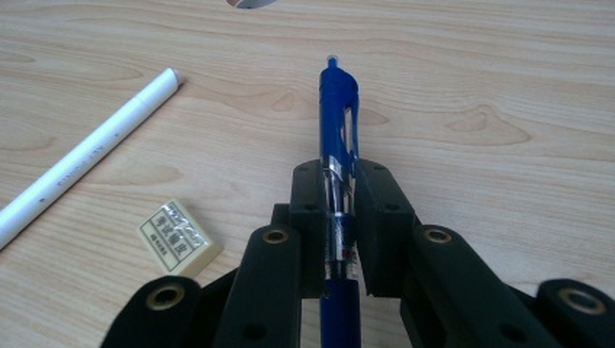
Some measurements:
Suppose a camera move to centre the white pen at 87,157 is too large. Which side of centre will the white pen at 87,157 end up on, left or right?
Right.
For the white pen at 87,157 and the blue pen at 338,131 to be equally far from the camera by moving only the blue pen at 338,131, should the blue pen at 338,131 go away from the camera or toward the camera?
Away from the camera.
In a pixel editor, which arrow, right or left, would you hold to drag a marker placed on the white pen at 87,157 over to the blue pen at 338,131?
Right.
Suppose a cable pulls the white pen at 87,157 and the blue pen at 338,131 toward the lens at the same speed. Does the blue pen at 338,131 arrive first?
Yes.
